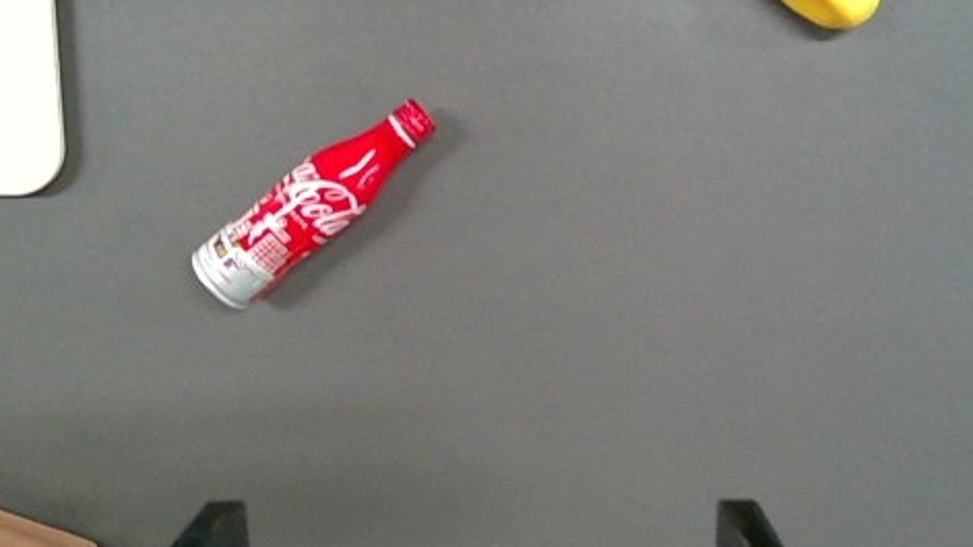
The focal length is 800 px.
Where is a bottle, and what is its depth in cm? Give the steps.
Position in the image: (329, 190)
Opposite edges: (209, 289), (425, 111)
Apparent size = √((425 − 209)² + (289 − 111)²) = 280 px
True size ≈ 18.6 cm
Distance from the camera = focal length × true size ÷ apparent size = 800 × 18.6 ÷ 280 = 53.1 cm
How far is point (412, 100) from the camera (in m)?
0.568
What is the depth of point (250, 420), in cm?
58.9
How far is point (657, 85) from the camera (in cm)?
56.9
